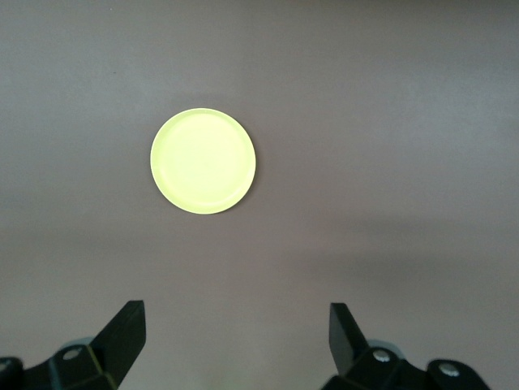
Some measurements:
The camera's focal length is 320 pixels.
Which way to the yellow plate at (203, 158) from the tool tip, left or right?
left
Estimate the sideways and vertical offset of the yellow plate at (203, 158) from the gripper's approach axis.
left 9.0 cm, up 8.0 cm
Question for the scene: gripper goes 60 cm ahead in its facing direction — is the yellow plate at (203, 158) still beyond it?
no
